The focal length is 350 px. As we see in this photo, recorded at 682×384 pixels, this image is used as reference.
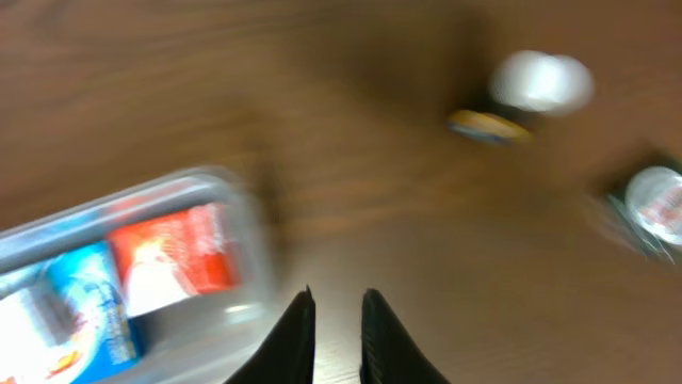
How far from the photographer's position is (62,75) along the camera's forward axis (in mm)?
318

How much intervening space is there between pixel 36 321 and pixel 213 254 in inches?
5.23

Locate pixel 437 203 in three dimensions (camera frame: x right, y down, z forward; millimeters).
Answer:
(90, 11, 311)

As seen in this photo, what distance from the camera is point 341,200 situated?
313mm

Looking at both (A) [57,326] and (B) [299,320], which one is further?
(A) [57,326]

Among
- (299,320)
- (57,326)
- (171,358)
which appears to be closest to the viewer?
(299,320)

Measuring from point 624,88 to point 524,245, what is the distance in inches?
6.92

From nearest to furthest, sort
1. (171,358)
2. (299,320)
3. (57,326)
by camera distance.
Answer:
(299,320) < (57,326) < (171,358)

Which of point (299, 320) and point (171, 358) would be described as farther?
point (171, 358)

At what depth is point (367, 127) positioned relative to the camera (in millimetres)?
316

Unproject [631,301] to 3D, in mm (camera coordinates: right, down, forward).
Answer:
(263, 99, 306)

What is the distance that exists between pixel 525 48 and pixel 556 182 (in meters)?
0.13

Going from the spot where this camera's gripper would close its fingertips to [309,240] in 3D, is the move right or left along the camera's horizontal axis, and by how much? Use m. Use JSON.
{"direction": "left", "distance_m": 0.025}

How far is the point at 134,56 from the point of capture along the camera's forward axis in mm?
320

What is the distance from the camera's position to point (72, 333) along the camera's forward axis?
268 millimetres

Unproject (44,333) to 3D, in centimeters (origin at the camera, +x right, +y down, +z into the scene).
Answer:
(-21.7, 10.5, 25.3)

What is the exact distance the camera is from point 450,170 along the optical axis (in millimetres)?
313

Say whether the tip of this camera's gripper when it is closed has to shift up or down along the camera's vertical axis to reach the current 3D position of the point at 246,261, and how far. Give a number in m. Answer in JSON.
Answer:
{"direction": "down", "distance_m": 0.029}

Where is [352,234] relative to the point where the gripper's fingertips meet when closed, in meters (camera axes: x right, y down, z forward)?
(0.013, 0.004, 0.216)

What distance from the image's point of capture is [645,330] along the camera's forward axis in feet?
1.00

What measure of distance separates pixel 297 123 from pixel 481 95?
0.17 metres

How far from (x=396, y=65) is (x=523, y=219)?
18.1 centimetres

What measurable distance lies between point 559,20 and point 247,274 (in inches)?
14.69

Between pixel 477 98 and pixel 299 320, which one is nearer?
pixel 299 320

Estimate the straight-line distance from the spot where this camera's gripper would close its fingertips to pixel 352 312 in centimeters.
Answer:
22.4

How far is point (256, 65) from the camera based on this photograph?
1.051 feet

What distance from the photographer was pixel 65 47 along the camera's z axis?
32.0cm
